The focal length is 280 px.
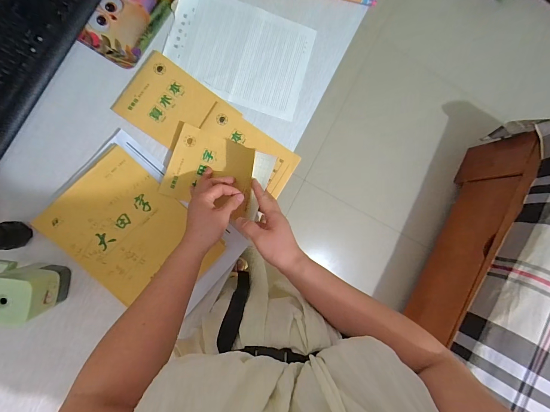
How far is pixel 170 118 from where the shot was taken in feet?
1.628

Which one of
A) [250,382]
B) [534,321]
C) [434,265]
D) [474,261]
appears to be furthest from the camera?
[434,265]

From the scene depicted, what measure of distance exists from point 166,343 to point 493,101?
198.1cm

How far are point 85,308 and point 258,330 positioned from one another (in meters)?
0.314

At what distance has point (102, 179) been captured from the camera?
0.464 meters

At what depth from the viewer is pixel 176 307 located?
14.08 inches

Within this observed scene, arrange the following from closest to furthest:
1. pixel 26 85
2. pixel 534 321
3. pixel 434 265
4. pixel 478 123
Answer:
pixel 26 85, pixel 534 321, pixel 434 265, pixel 478 123

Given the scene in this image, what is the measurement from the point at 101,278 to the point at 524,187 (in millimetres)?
1354

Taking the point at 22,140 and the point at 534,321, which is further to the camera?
the point at 534,321

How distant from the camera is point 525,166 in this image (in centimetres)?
109.2

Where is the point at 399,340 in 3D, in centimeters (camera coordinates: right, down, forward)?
(14.3, 15.4, 32.5)

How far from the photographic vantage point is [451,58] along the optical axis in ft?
5.122

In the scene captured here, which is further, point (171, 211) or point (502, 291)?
point (502, 291)

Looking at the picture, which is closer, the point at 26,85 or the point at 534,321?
the point at 26,85

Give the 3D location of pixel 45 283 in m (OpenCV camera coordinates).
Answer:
(-0.327, 0.111, 0.395)

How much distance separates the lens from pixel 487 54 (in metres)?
1.522

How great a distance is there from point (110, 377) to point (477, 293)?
3.832ft

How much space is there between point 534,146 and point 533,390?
836 millimetres

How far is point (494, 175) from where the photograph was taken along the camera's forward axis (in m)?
1.242

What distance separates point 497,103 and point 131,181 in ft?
6.292

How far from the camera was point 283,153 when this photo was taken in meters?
0.525

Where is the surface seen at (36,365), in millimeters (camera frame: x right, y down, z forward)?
(-389, 259, 450)

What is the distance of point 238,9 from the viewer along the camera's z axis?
1.722 feet
